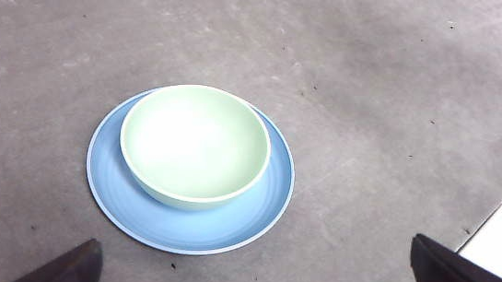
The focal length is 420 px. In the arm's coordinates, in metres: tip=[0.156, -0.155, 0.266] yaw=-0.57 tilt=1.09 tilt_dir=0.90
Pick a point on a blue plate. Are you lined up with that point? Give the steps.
Blue plate: pixel (226, 228)
Spot straight below the gripper: below the picture
Offset right in the picture ~ 0.013 m
Offset up in the picture ~ 0.148 m
Picture right, in the arm's axes = (cos(yaw), sin(yaw)) = (cos(-0.57), sin(-0.57)) = (0.842, -0.540)
Picture up, in the arm's axes = (-sin(yaw), cos(yaw)) = (0.540, 0.842)
Move = offset right * picture right + offset up * picture up = 0.013 * (0.842, -0.540) + 0.148 * (0.540, 0.842) = (0.091, 0.118) m
Target = tip + move = (0.156, -0.155) + (0.091, 0.118) = (0.247, -0.037) m
Distance to move = sqrt(0.091**2 + 0.118**2) = 0.149 m
Lined up (within 0.02 m)? 0.149 >= 0.02, so no
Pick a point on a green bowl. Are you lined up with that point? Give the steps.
Green bowl: pixel (194, 143)
Spot straight below the gripper: below the picture
Offset right in the picture ~ -0.026 m
Offset up in the picture ~ 0.240 m
Picture right, in the arm's axes = (cos(yaw), sin(yaw)) = (cos(-0.57), sin(-0.57)) = (0.842, -0.540)
Picture up, in the arm's axes = (-sin(yaw), cos(yaw)) = (0.540, 0.842)
Move = offset right * picture right + offset up * picture up = -0.026 * (0.842, -0.540) + 0.240 * (0.540, 0.842) = (0.108, 0.216) m
Target = tip + move = (0.156, -0.155) + (0.108, 0.216) = (0.264, 0.061) m
Distance to move = sqrt(0.108**2 + 0.216**2) = 0.241 m
Lined up (within 0.02 m)? 0.241 >= 0.02, so no
